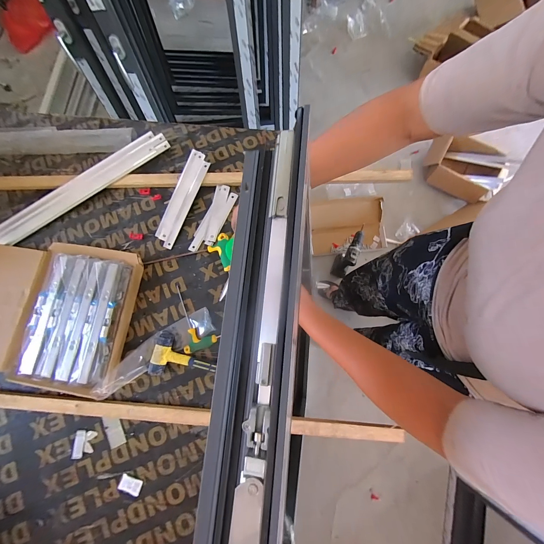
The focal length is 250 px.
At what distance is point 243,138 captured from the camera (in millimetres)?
616

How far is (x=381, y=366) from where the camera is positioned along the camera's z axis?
0.334 meters

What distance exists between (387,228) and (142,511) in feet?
5.171

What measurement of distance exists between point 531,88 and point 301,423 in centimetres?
53.1

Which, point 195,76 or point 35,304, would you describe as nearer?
point 35,304

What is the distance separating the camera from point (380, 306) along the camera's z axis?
2.372 ft

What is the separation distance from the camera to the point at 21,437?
19.34 inches

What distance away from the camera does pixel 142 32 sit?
127.1cm

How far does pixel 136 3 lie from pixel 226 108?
0.603 metres

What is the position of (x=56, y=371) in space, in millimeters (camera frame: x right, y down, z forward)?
(-423, 195, 484)

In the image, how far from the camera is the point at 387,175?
1.878 feet

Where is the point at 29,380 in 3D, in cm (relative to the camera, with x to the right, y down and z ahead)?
(-47.2, 21.2, 48.1)

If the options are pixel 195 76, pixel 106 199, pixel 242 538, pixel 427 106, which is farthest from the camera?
pixel 195 76

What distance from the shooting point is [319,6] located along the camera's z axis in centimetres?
180.8

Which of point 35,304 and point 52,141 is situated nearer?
point 35,304

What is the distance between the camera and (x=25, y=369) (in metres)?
0.485

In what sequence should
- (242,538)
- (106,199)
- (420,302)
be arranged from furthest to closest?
(106,199) → (420,302) → (242,538)

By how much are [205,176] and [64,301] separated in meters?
0.401

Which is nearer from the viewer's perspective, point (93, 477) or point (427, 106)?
point (427, 106)

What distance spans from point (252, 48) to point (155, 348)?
1.319 metres

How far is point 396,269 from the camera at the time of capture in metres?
0.592

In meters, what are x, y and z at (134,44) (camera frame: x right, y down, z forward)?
(-0.607, -1.006, 1.090)

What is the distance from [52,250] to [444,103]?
0.729m
